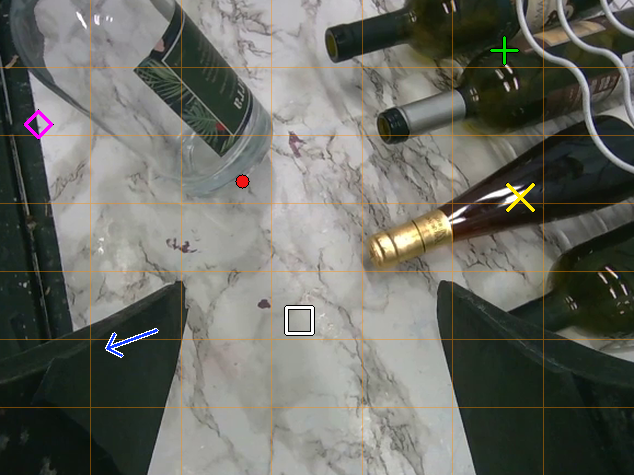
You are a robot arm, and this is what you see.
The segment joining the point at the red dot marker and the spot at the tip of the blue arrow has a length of 0.28m.
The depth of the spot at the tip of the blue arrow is 0.10m.
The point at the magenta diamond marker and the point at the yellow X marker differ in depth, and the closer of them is the point at the yellow X marker.
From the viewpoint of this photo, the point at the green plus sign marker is 0.35m away.
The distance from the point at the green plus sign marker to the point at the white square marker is 0.28m.
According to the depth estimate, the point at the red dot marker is 0.37m from the camera.
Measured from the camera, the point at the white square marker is 0.33m away.
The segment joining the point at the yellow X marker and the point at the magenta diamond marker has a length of 0.41m.
